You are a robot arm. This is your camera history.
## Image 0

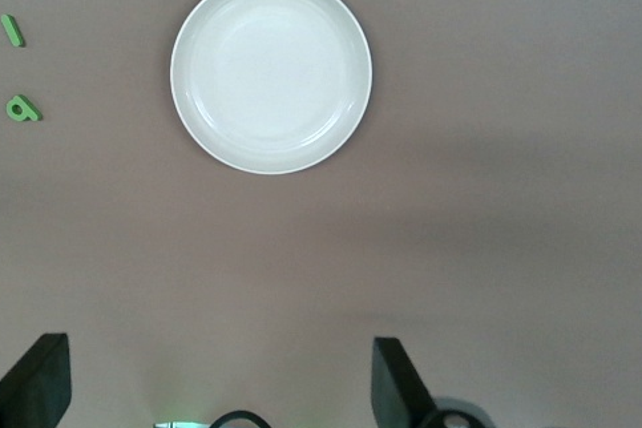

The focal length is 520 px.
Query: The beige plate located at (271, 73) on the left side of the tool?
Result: nope
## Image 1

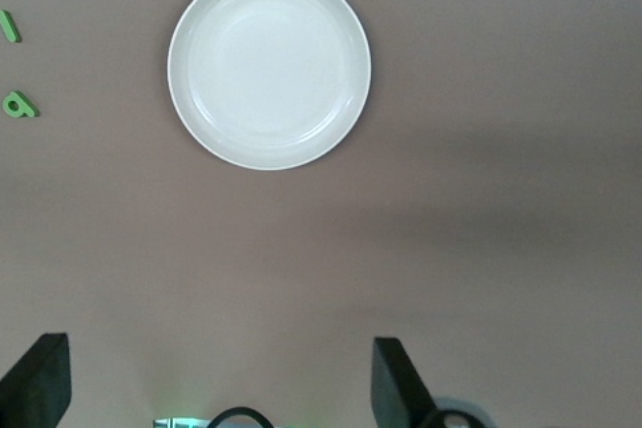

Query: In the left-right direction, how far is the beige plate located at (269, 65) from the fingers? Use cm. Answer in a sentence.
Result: Compared with the fingertips, the beige plate located at (269, 65) sits off to the side by 2.4cm right.
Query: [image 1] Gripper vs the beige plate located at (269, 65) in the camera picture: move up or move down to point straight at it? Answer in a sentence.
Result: Judging by the wrist camera, the tool tip reaches alignment with the beige plate located at (269, 65) by moving up.
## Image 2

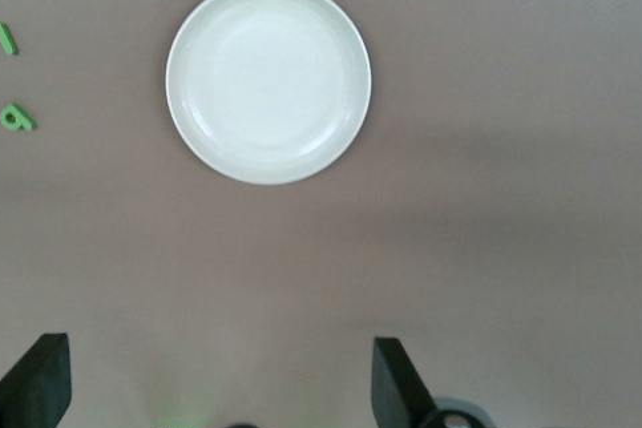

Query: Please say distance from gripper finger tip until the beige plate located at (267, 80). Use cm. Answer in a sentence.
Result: Measured at the fingertips, my distance to the beige plate located at (267, 80) is 37.8cm.
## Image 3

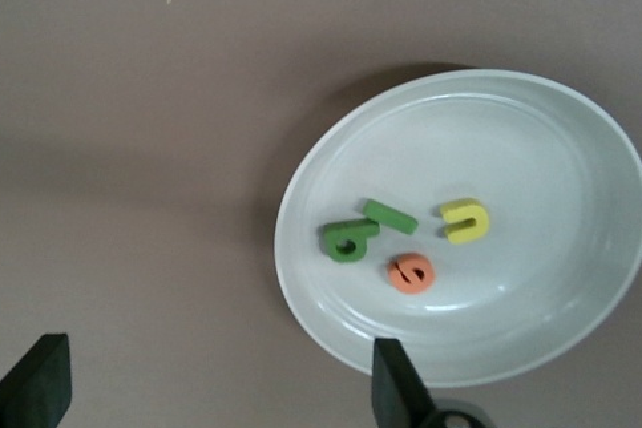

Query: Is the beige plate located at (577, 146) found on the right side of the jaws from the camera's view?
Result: yep
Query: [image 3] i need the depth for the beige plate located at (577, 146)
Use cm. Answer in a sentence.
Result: The beige plate located at (577, 146) sits 26.6cm from the camera.
